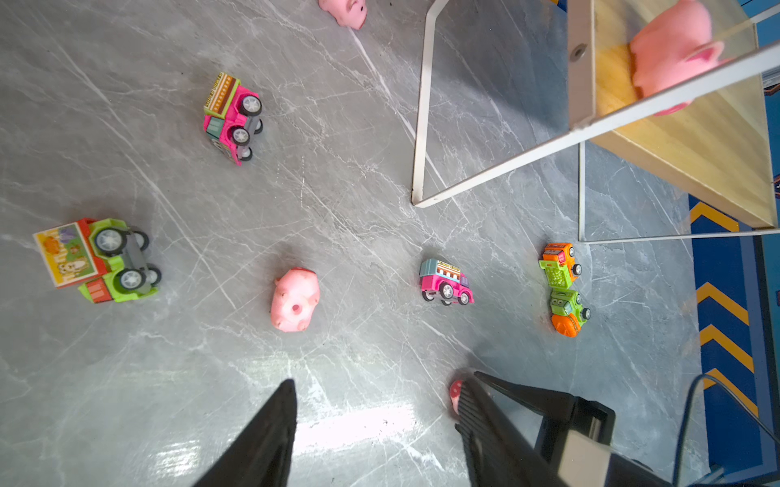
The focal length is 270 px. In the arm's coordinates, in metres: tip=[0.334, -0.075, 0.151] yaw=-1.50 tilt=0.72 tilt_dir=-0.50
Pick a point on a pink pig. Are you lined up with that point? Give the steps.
Pink pig: pixel (296, 296)
Going straight down, the gripper lands at: (309, 332)
Offset right in the image ≈ -0.010 m
Offset up in the image ≈ 0.025 m
Image right, in the arm's axes = (cos(yaw), sin(yaw)) = (cos(-1.50), sin(-1.50)) = (0.071, -0.997)
Image up, in the arm's axes = (-sin(yaw), cos(yaw)) = (0.997, 0.071)
Move = offset right * image right + offset up * image up = -0.010 * (0.071, -0.997) + 0.025 * (0.997, 0.071) = (0.024, 0.012) m
Goal = tip + move = (0.334, -0.075) + (0.024, 0.012) = (0.358, -0.063) m
Length of the move = sqrt(0.024^2 + 0.012^2) = 0.027 m
Lined up (within 0.02 m)? 0.027 >= 0.02, so no
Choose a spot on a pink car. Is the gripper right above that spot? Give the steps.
Pink car: pixel (445, 281)
Going straight down, the gripper lands at: (309, 332)
Offset right in the image ≈ 0.122 m
Offset up in the image ≈ 0.032 m
Image right, in the arm's axes = (cos(yaw), sin(yaw)) = (cos(-1.50), sin(-1.50)) = (0.071, -0.997)
Image up, in the arm's axes = (-sin(yaw), cos(yaw)) = (0.997, 0.071)
Move = offset right * image right + offset up * image up = 0.122 * (0.071, -0.997) + 0.032 * (0.997, 0.071) = (0.041, -0.119) m
Goal = tip + move = (0.334, -0.075) + (0.041, -0.119) = (0.375, -0.194) m
Length of the move = sqrt(0.041^2 + (-0.119)^2) = 0.126 m
Lined up (within 0.02 m)? 0.126 >= 0.02, so no
